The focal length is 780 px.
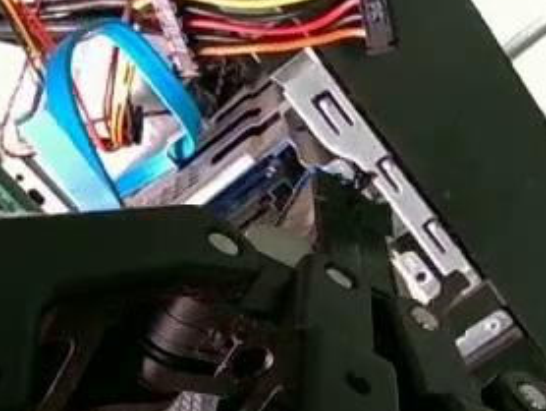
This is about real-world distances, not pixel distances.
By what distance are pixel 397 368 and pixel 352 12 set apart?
0.091m

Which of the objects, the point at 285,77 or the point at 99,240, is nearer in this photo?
the point at 99,240

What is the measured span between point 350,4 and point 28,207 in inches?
9.47

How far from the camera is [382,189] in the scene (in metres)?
0.208

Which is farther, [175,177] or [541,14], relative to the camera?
[541,14]

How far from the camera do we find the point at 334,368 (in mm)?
93

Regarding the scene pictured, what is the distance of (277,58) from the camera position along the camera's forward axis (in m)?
0.196

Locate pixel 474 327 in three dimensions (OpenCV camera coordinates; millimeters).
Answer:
(58, 36, 223)

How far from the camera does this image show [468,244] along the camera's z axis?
208mm

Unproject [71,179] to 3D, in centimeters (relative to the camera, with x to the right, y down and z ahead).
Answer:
(-4.3, -0.5, 16.8)

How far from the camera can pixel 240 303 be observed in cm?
11.3

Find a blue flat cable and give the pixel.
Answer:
[109,109]

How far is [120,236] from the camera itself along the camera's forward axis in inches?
4.08

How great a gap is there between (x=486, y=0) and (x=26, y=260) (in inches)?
12.54

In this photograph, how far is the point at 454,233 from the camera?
0.688ft

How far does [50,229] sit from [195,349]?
0.028 metres

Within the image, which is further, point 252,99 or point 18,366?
point 252,99

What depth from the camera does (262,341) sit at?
0.114 metres
